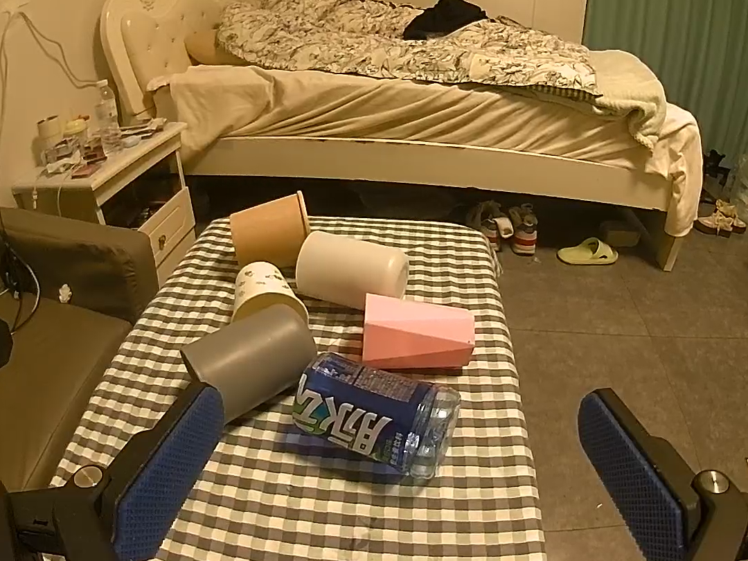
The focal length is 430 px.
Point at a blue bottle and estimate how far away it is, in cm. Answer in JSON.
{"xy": [393, 420], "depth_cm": 26.5}
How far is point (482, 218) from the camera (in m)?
1.511
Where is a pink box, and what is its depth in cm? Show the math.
Pixel: (404, 332)
Opposite edges: (364, 330), (474, 336)
Size in the image = √((474 − 364)² + (336 − 330)²) = 110 px
Physical size ≈ 9.4 cm
Distance = focal length × physical size / size in the image = 430 × 9.4 / 110 = 36.7 cm
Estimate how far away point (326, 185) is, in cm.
174.7
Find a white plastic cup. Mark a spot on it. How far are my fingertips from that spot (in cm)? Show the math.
Where the fingertips would meet: at (406, 382), depth ≈ 12.9 cm
White plastic cup: at (335, 269), depth ≈ 41.5 cm
Forward = object depth − fingertip depth = 41.5 − 12.9 = 28.6 cm
Right of the fingertips ≈ -6.7 cm
Down from the fingertips ≈ -3.1 cm
Total distance = √(forward² + right² + down²) = √(28.6² + (-6.7)² + (-3.1)²) = 29.5 cm
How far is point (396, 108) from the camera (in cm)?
124.0
